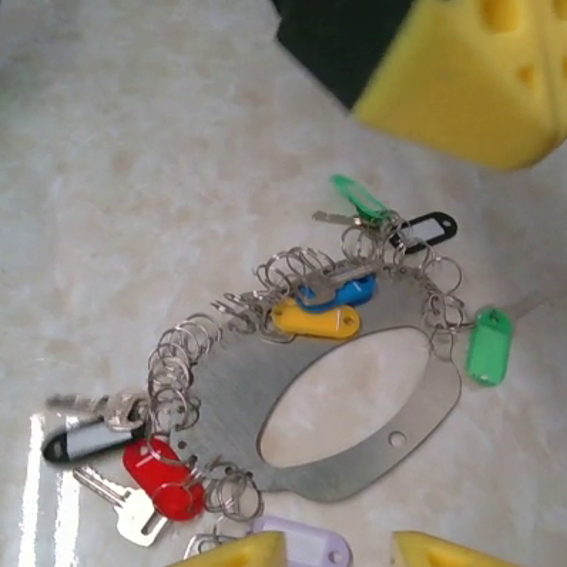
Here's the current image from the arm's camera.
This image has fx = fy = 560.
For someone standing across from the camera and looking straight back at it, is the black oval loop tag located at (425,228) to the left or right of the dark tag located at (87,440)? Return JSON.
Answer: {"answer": "left"}
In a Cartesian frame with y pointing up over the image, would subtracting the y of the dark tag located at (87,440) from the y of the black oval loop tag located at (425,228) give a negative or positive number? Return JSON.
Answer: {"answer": "positive"}
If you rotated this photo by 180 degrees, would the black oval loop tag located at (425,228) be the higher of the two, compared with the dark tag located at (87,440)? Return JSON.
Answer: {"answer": "no"}
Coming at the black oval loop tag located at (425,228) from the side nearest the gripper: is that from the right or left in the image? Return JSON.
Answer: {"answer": "left"}
